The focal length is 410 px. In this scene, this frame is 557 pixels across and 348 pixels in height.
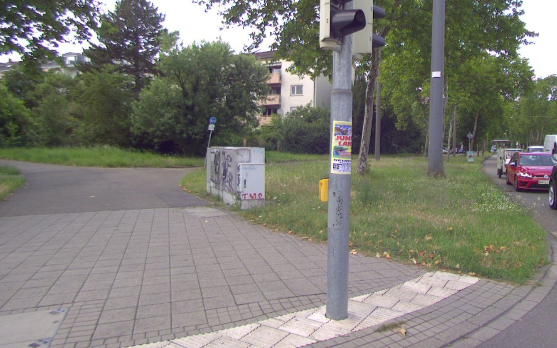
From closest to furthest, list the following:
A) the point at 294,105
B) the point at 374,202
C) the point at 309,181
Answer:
the point at 374,202, the point at 309,181, the point at 294,105

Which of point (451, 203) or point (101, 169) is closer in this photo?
point (451, 203)

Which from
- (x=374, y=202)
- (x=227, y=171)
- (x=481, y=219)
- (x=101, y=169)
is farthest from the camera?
(x=101, y=169)

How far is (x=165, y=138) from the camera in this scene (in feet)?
112

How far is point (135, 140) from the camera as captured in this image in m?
33.2

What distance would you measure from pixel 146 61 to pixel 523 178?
35.9 metres

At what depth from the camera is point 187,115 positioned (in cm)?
2805

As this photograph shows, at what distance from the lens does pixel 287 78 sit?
177 feet

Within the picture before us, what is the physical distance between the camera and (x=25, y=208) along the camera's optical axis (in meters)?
10.4

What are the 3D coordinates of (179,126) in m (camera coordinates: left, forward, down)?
(6.47, 27.76, -3.06)

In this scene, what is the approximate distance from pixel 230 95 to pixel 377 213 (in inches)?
926

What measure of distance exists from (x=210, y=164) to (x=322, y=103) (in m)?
36.1

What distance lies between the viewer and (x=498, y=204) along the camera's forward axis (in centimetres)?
891

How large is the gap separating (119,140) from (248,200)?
26.7m

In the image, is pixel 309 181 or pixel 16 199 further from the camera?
pixel 309 181

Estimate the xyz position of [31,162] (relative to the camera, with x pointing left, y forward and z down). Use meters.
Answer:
(14.25, 25.43, -0.71)

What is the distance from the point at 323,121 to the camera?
4513 cm

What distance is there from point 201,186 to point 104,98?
1028 inches

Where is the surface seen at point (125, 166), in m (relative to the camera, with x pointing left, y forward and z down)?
(8.31, 23.51, -0.41)

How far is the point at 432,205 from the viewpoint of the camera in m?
8.35

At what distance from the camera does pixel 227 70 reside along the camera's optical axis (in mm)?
30502

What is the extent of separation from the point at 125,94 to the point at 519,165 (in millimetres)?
31249

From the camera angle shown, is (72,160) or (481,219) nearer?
(481,219)
